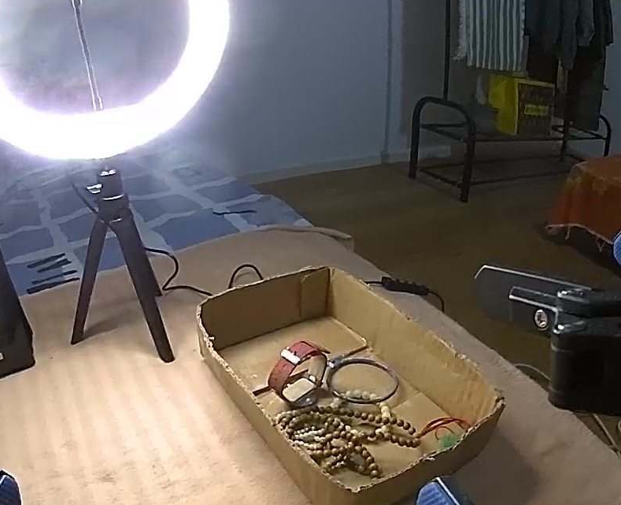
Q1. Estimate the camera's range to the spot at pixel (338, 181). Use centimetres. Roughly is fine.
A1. Depth: 210 centimetres.

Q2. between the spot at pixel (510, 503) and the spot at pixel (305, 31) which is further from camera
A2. The spot at pixel (305, 31), it's more distant.

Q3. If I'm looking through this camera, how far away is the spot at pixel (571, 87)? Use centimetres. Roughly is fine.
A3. Roughly 220 centimetres from the viewpoint.

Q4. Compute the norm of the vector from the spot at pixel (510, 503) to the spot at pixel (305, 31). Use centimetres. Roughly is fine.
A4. 194 centimetres or so.

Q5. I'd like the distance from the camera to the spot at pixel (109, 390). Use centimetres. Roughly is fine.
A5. I'd say 43 centimetres.

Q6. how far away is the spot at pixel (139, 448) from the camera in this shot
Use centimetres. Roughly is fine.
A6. Maybe 37 centimetres.

